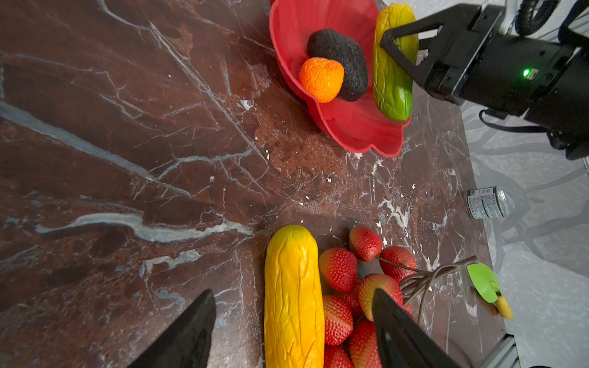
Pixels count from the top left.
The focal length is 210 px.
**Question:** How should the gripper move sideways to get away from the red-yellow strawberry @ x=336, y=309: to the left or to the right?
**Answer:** left

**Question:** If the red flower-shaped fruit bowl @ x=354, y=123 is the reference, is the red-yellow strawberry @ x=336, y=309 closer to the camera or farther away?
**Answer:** closer

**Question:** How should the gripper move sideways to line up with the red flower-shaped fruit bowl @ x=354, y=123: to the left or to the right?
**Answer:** right

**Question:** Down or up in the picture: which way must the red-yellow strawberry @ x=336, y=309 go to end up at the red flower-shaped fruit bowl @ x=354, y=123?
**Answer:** up

